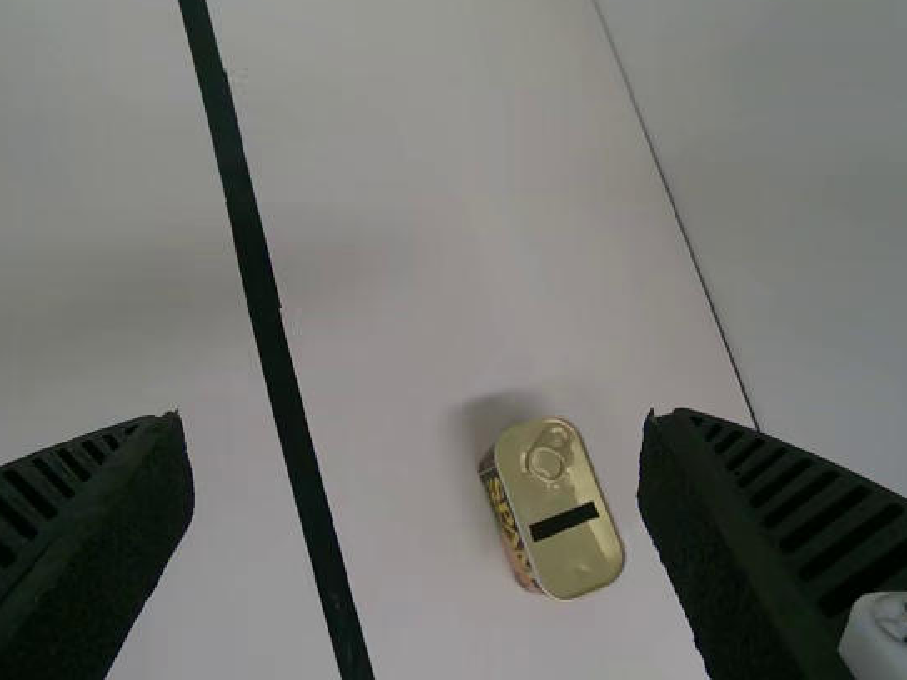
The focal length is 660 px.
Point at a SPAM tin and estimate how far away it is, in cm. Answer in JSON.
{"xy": [556, 525], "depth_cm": 36.7}
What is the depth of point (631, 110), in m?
0.515
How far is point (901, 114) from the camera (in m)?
0.326
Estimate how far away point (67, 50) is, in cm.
42.9
